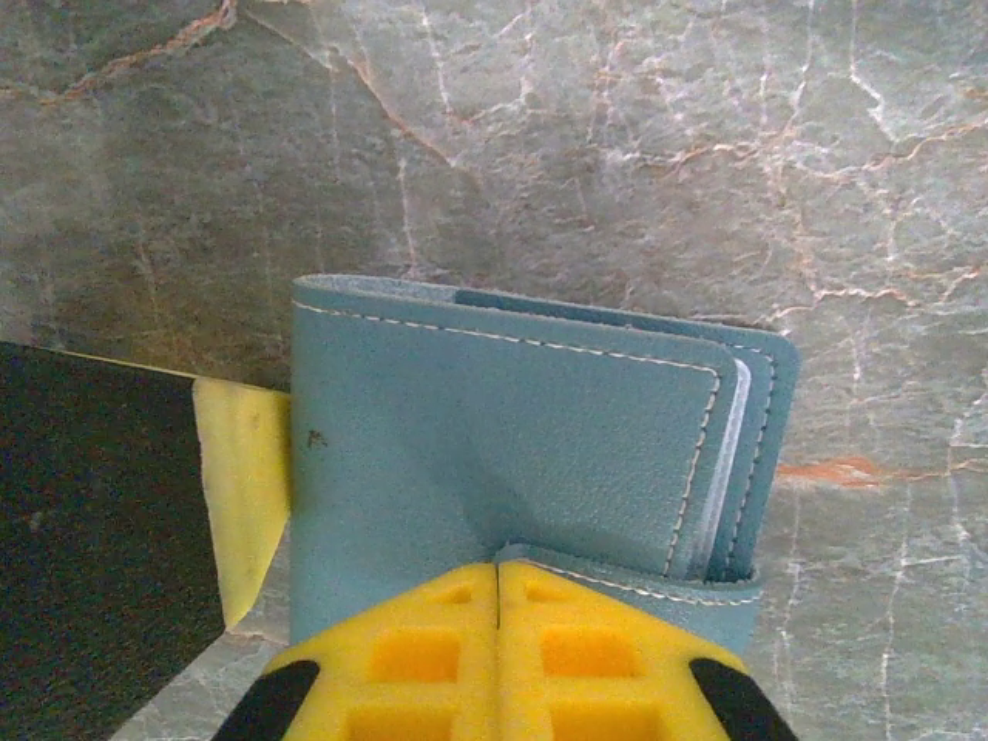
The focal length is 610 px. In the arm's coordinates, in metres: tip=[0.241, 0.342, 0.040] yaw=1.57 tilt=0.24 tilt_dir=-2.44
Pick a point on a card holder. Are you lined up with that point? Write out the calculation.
Card holder: pixel (510, 431)
Spot straight below the gripper: (521, 515)
Offset right in the picture: about 0.000 m
Offset up in the picture: about 0.025 m
Picture right, in the arm's axes = (cos(yaw), sin(yaw)) = (cos(1.57), sin(1.57)) = (0.001, 1.000)
Picture up, in the arm's axes = (-sin(yaw), cos(yaw)) = (-1.000, 0.001)
Move = offset right * picture right + offset up * picture up = 0.000 * (0.001, 1.000) + 0.025 * (-1.000, 0.001) = (-0.025, 0.000) m
New position = tip + move = (0.241, 0.342) + (-0.025, 0.000) = (0.216, 0.342) m
Length of the move = sqrt((-0.025)^2 + 0.000^2) = 0.025 m
Lined up (within 0.02 m)? 0.025 >= 0.02, so no
